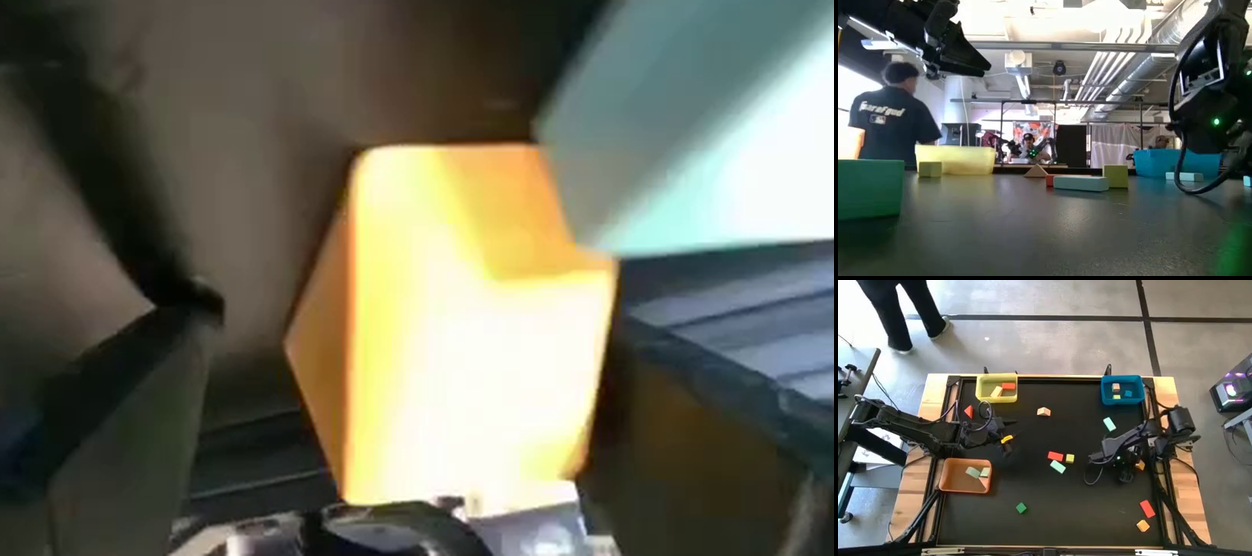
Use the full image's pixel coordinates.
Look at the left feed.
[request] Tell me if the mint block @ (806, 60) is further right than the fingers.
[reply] yes
